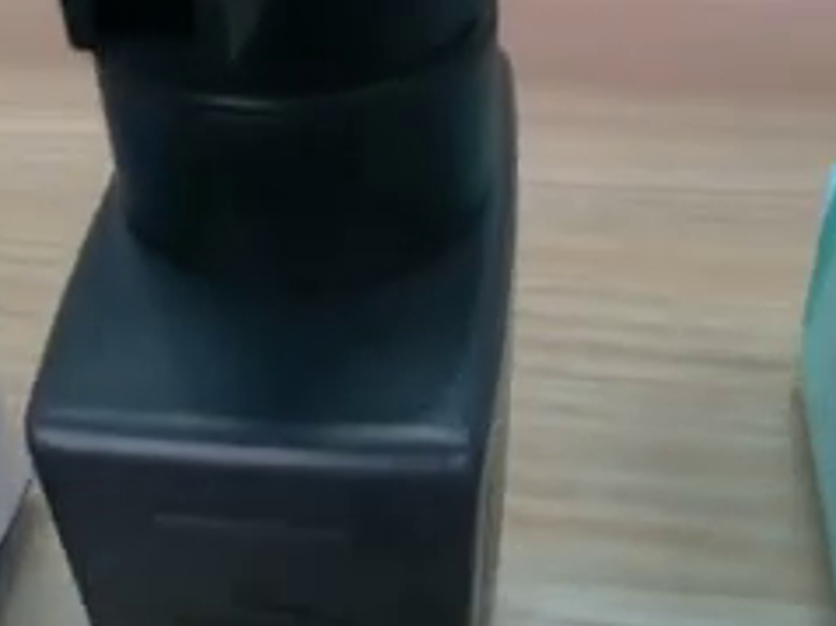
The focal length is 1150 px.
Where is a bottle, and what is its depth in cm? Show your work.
Pixel: (267, 393)
Edge pixels: (48, 352), (506, 363)
Span in pixels = √((506 − 48)² + (363 − 352)²) = 458 px
Physical span ≈ 3.7 cm
Depth = focal length × physical span ÷ span in pixels = 1150 × 3.7 ÷ 458 = 9.3 cm
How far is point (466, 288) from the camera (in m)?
0.09
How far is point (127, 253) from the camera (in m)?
0.10
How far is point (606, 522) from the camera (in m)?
0.23
